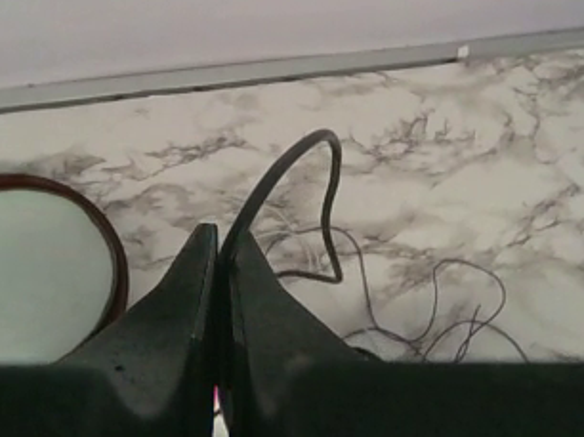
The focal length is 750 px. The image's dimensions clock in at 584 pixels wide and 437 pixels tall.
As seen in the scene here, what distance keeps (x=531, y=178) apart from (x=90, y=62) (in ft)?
1.59

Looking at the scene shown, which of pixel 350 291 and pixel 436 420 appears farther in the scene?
pixel 350 291

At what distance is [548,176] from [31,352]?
1.844 feet

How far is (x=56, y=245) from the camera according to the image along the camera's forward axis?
2.084ft

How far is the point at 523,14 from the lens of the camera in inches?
35.80

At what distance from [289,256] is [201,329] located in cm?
61.9

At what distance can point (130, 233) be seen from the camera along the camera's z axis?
2.236 ft

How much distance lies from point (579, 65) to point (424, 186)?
0.29 metres

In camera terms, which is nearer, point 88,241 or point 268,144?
point 88,241

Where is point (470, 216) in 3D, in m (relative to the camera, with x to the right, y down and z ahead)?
(0.181, -0.004, 0.784)

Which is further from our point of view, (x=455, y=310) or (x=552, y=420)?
(x=455, y=310)

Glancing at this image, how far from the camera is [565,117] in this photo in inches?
34.59

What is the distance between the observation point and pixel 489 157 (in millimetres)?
823

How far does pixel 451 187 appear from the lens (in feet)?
2.61

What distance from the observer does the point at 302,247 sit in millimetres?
720

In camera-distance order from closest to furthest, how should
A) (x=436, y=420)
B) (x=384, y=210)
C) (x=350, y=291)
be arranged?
(x=436, y=420), (x=350, y=291), (x=384, y=210)

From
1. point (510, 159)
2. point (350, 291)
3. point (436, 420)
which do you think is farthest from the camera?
point (510, 159)

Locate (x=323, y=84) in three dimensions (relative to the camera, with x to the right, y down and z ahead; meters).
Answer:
(0.034, -0.146, 0.813)

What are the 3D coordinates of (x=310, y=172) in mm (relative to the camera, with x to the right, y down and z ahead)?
(17, -47, 759)

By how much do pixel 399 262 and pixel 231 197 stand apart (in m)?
0.17

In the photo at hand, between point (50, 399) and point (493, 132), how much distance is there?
0.85 m

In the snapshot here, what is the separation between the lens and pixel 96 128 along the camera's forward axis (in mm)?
719

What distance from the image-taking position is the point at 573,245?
0.80m
